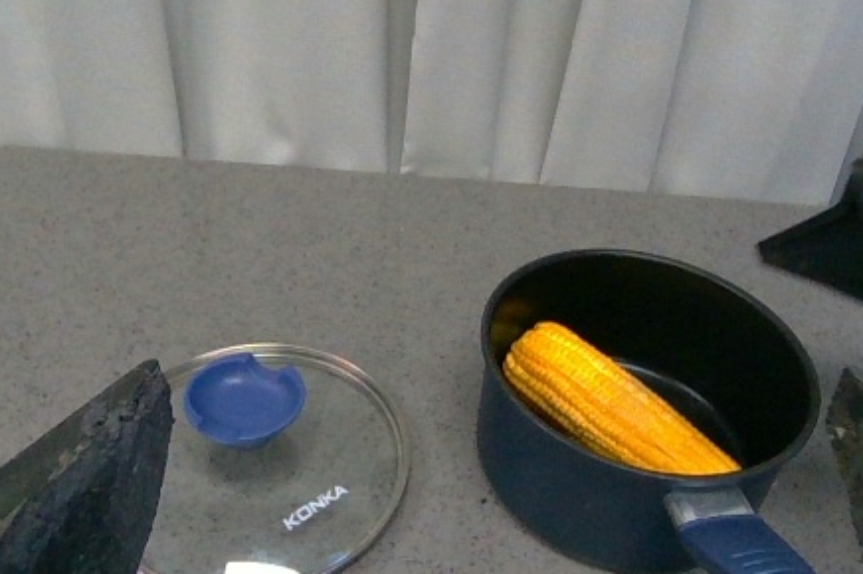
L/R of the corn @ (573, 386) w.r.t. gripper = Right.
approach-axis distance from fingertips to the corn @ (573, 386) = 0.244 metres.
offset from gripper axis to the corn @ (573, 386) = Right by 0.070 metres and down by 0.205 metres.
